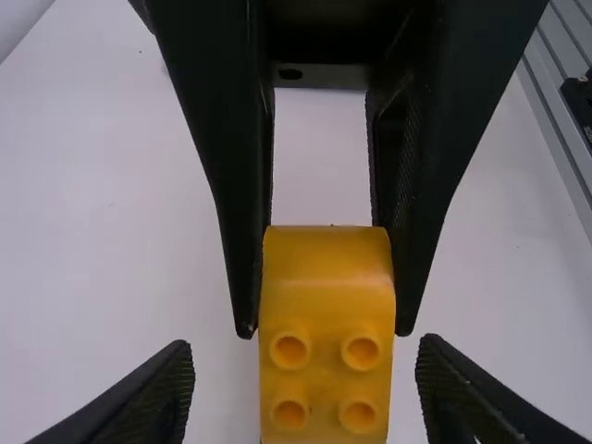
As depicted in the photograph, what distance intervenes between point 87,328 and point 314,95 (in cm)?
34.1

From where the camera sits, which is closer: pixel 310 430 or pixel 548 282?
pixel 310 430

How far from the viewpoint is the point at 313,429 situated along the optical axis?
3.50 inches

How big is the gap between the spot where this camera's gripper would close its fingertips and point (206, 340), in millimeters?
205

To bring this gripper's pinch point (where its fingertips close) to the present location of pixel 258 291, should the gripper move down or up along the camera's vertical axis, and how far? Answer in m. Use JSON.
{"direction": "up", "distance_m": 0.019}

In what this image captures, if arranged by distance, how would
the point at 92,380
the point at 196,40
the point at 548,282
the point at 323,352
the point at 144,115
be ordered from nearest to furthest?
1. the point at 196,40
2. the point at 323,352
3. the point at 92,380
4. the point at 548,282
5. the point at 144,115

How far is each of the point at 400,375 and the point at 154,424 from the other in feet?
0.768

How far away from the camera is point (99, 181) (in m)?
0.354

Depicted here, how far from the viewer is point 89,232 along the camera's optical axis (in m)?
0.323

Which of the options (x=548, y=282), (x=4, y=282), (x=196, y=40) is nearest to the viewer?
(x=196, y=40)

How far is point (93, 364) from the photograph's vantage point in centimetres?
26.4

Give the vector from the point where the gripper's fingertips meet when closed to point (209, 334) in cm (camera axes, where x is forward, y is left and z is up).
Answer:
(18.6, 7.4, -5.0)

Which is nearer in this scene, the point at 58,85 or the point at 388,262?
the point at 388,262

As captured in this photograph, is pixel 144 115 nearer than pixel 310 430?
No

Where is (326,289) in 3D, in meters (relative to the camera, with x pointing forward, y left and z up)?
(0.084, -0.005, -0.015)

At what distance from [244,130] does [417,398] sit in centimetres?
26.0

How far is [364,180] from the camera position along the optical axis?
1.217 ft

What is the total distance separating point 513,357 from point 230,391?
22.0cm

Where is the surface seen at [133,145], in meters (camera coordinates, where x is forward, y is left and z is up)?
(0.382, 0.181, 0.085)

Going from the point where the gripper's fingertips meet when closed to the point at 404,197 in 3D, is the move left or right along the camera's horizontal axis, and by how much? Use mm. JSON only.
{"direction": "right", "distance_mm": 22}

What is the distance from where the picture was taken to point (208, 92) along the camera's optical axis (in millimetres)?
65

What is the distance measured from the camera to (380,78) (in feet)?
0.365

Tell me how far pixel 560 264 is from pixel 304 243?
338 millimetres

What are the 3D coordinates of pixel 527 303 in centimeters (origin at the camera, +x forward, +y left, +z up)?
(30.7, -19.2, -6.7)

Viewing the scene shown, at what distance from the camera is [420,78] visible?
0.075 m

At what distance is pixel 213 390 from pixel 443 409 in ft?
0.714

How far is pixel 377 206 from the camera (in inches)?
4.48
